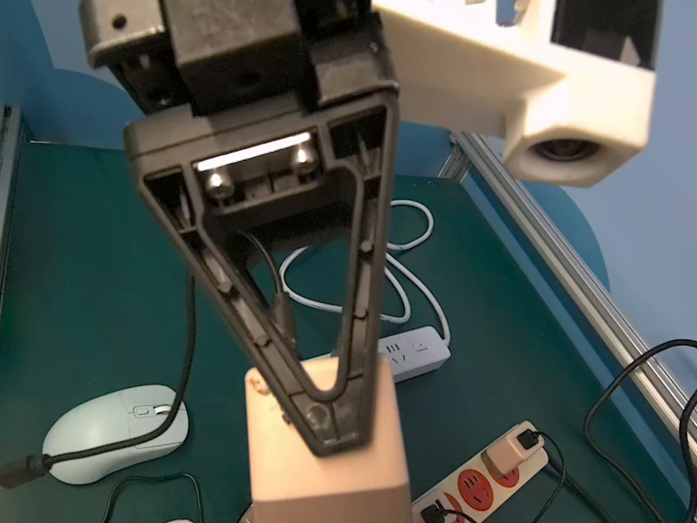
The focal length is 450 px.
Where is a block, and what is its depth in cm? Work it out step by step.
Location: (327, 490)
Edges: (249, 464), (404, 448)
Span in pixels = sqrt((404 - 249)**2 + (464 - 448)**2) = 156 px
Real span ~ 4.0 cm
Depth = focal length * real span / span in pixels = 450 * 4.0 / 156 = 11.5 cm
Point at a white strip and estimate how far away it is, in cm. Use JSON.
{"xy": [414, 348], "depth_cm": 54.2}
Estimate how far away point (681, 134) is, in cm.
55.9
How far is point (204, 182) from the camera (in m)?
0.11
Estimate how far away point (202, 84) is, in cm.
10.3
